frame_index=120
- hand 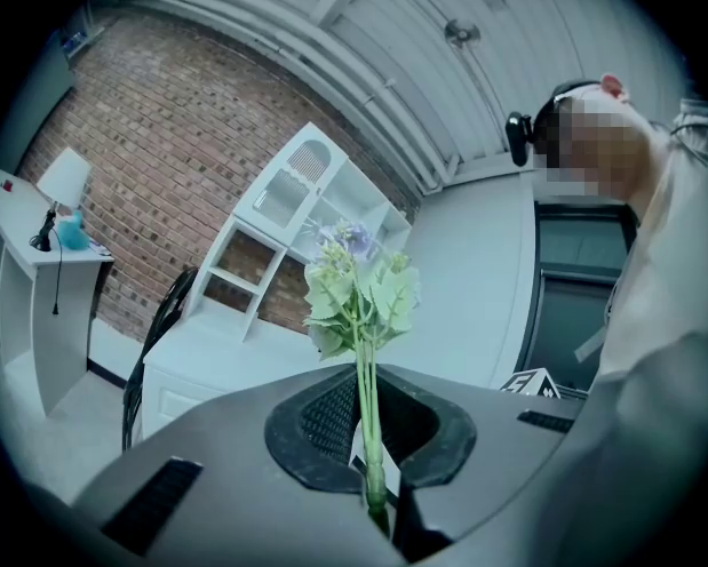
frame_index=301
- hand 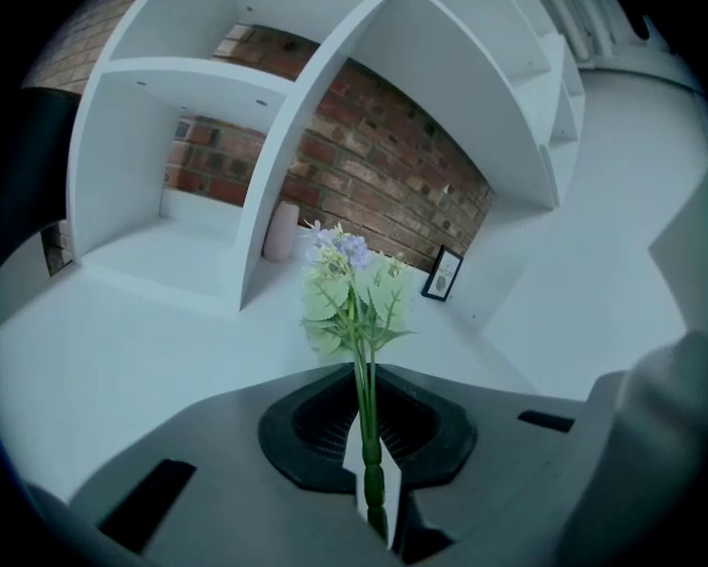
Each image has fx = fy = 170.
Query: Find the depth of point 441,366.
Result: 10.9 inches
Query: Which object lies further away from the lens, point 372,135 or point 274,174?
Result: point 372,135
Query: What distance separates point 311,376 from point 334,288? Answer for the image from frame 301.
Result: 2.4 inches
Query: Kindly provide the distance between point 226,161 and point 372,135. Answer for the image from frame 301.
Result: 14.8 inches
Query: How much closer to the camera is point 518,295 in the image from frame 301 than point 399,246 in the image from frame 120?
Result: 31.9 inches
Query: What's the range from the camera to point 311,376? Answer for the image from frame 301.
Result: 3.5 inches
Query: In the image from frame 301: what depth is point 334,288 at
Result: 4.8 inches
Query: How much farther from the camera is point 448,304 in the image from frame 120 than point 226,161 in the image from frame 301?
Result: 31.4 inches
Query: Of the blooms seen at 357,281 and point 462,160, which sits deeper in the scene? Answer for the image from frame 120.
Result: point 462,160
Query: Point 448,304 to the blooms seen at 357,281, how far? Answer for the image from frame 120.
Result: 47.2 inches
